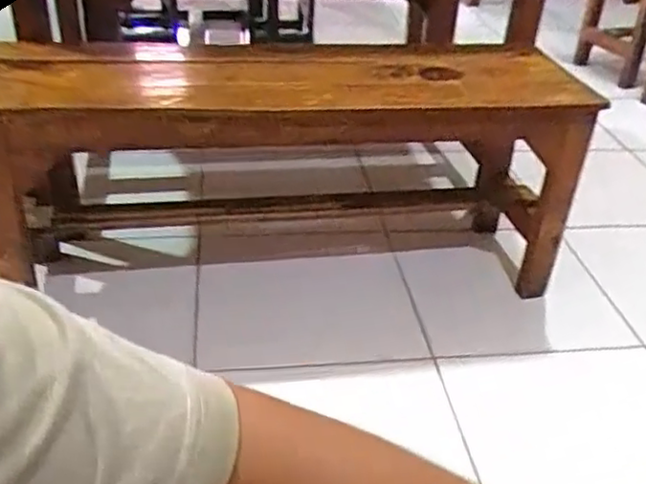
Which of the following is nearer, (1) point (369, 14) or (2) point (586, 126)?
(2) point (586, 126)

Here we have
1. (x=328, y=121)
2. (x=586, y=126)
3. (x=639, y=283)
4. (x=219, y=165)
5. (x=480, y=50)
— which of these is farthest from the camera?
(x=219, y=165)

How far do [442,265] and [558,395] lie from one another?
365mm

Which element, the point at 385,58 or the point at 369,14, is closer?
the point at 385,58

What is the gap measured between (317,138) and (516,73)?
368 mm

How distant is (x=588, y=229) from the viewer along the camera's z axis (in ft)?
5.243

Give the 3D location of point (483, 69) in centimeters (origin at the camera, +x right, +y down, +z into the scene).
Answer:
(28.3, -30.4, 118.6)

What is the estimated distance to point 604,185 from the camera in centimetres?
169.0

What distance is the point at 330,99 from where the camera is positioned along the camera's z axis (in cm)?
101.4

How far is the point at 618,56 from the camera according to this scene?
2479 mm

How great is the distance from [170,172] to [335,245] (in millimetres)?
455

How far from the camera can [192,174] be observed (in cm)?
163.8

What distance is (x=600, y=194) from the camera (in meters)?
1.681

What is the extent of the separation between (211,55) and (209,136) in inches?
12.08

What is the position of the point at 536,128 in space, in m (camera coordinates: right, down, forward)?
(0.371, -0.197, 1.170)

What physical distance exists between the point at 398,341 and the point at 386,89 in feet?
2.168

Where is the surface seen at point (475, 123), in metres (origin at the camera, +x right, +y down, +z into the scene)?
(0.264, -0.205, 1.171)

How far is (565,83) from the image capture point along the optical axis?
1120 mm

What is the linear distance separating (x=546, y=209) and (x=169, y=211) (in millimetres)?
711

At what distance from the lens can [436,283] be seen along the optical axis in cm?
148.4

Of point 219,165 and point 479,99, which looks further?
point 219,165

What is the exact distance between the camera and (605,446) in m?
1.277

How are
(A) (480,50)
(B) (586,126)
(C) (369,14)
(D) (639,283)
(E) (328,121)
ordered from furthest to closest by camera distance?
1. (C) (369,14)
2. (D) (639,283)
3. (A) (480,50)
4. (B) (586,126)
5. (E) (328,121)
